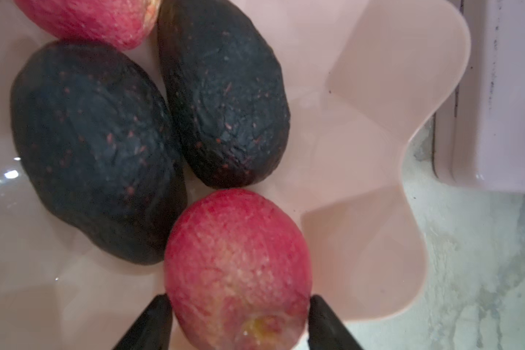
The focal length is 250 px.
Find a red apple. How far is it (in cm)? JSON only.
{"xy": [238, 275], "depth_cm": 7.6}
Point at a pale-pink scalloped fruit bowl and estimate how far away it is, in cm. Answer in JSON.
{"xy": [21, 304], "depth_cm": 10.2}
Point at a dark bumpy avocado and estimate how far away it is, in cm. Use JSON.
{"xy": [94, 134], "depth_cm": 8.4}
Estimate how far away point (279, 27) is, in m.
0.137
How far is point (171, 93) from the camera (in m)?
0.103
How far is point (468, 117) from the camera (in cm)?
15.7
